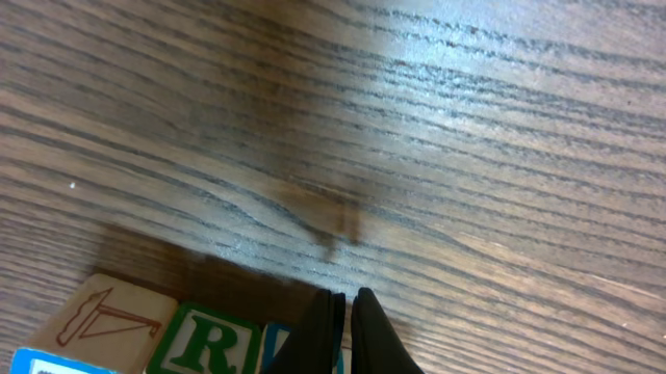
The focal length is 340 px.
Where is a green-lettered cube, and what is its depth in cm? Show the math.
Location: (211, 341)
Edges: (163, 338), (260, 338)
Span in pixels = 260 - 163 = 97 px
Physical span ~ 3.0 cm
Depth = focal length * physical span / span in pixels = 340 * 3.0 / 97 = 10.5 cm
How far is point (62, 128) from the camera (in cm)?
9.4
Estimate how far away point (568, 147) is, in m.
0.10
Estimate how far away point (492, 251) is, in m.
0.11
